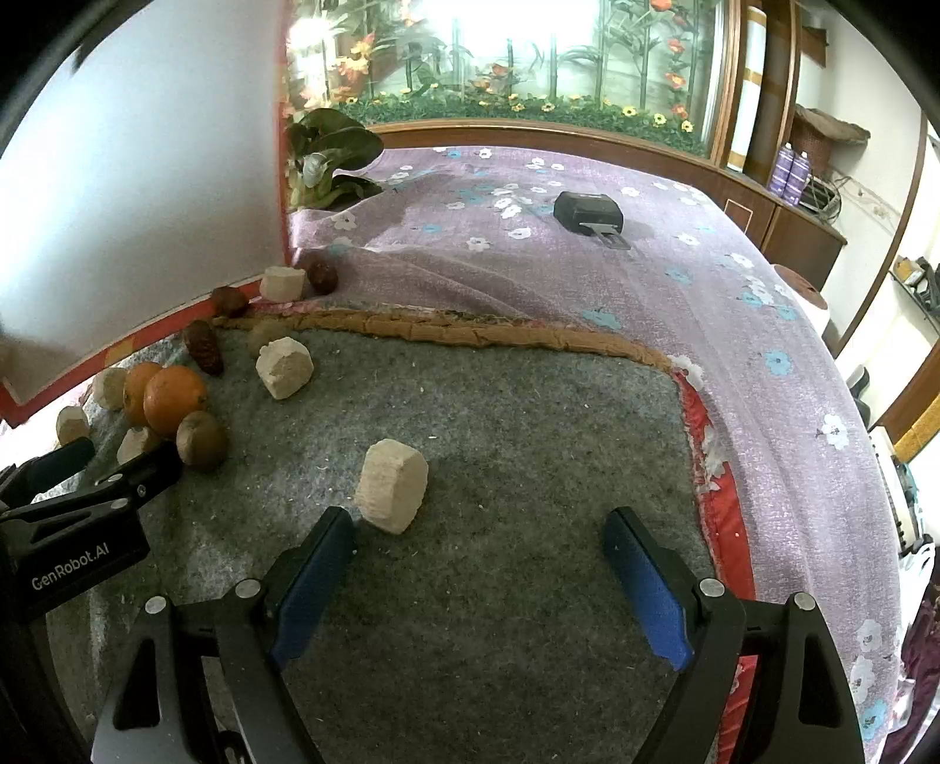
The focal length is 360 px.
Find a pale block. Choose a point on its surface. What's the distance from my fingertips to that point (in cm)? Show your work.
Where the fingertips would meet: pixel (476, 517), depth ≈ 12.9 cm
Pale block: pixel (393, 478), depth ≈ 10.6 cm
Forward = object depth − fingertip depth = 10.6 − 12.9 = -2.3 cm
Right of the fingertips ≈ -2.5 cm
Down from the fingertips ≈ -1.8 cm
Total distance = √(forward² + right² + down²) = √((-2.3)² + (-2.5)² + (-1.8)²) = 3.8 cm
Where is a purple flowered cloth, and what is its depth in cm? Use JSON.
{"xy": [462, 229], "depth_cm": 25.6}
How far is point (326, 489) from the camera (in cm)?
12.2
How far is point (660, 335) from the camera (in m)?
0.18
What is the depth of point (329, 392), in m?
0.15
